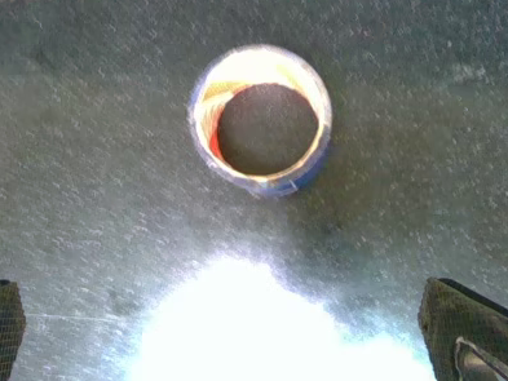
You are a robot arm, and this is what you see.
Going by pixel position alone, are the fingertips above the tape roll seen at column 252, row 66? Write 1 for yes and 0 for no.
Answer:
0
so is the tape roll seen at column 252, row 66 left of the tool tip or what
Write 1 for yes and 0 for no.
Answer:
0
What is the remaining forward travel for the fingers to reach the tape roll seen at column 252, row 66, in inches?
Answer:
8.2 in
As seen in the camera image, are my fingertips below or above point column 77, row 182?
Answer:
below
